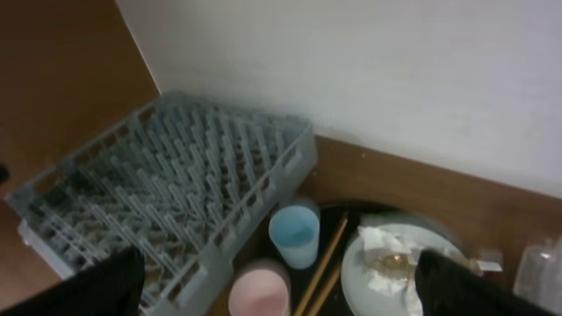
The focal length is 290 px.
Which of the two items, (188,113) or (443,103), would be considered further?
(188,113)

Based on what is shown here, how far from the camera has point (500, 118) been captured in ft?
1.505

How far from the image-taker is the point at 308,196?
1.895ft

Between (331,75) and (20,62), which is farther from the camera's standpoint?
(20,62)

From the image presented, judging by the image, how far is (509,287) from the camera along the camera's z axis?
1.295 feet

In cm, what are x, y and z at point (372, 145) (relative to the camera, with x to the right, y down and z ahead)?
(21.4, -2.7, 64.8)

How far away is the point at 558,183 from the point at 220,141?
678 millimetres

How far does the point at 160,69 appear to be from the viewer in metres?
0.970

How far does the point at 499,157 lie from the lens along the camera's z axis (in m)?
0.500

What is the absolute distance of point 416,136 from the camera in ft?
1.863

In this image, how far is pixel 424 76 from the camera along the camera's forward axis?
19.13 inches

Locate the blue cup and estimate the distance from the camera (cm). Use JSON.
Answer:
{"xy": [294, 236], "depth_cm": 44.7}

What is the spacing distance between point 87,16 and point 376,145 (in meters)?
0.880

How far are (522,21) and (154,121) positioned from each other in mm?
799

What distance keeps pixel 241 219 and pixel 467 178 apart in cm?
43.4

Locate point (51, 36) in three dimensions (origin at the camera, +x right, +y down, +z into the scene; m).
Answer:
(-0.611, -0.325, 0.759)

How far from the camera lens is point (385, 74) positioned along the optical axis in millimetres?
525

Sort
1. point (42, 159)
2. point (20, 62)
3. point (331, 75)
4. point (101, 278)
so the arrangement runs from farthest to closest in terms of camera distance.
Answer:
point (42, 159) > point (20, 62) > point (331, 75) > point (101, 278)
